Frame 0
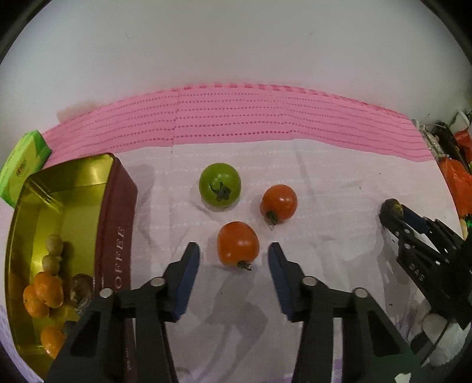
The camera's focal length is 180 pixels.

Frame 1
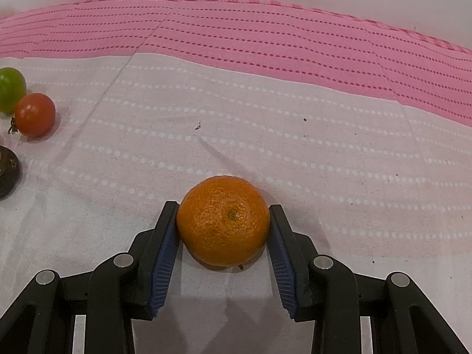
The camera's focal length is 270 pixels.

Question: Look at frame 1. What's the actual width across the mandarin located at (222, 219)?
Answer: Around 3.8 centimetres across.

